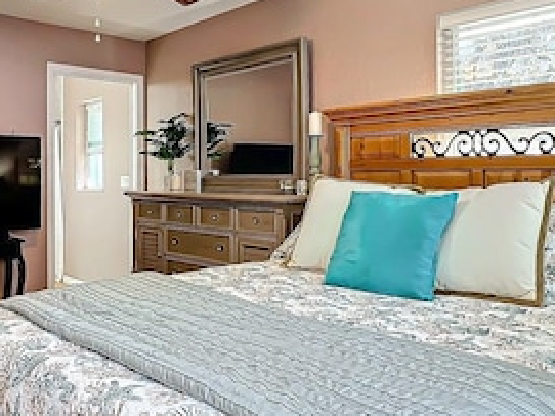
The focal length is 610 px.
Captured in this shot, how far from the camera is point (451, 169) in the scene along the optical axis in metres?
2.96

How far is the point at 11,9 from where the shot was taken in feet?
14.5

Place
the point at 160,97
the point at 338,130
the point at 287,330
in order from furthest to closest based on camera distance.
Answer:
the point at 160,97, the point at 338,130, the point at 287,330

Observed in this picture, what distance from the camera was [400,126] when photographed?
3.22 m

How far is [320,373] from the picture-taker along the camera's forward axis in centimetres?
134

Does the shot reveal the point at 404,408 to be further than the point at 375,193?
No

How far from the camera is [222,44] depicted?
454 cm

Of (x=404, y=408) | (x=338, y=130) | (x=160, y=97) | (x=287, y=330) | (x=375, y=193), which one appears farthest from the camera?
(x=160, y=97)

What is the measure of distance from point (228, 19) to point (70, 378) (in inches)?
141

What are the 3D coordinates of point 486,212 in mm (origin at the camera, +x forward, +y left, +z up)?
(2238, -752, -8)

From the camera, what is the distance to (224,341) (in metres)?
1.58

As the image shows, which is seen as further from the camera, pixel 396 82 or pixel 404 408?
pixel 396 82

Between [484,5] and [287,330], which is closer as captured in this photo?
[287,330]

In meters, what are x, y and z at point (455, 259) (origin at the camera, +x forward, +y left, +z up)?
(2.22, -0.64, -0.18)

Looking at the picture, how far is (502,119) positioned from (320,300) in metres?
1.32

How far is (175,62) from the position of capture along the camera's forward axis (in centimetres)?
505

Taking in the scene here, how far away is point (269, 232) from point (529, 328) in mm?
2006

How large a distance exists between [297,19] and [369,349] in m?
2.88

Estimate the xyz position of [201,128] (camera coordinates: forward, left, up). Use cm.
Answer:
(469, 60, 63)

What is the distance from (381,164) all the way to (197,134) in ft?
6.20

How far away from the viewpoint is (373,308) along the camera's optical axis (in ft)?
6.61

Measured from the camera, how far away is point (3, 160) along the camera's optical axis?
439cm

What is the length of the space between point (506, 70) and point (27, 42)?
143 inches
